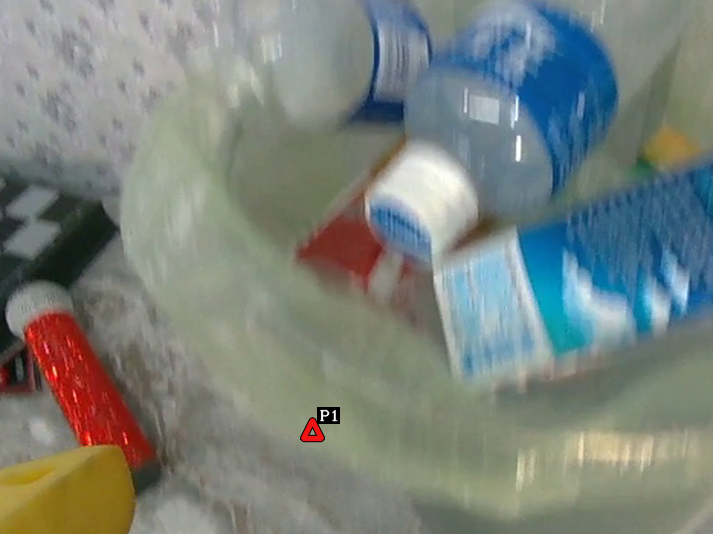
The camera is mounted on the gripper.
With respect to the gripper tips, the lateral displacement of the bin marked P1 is 1.2 inches left.
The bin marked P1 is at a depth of 6.2 inches.
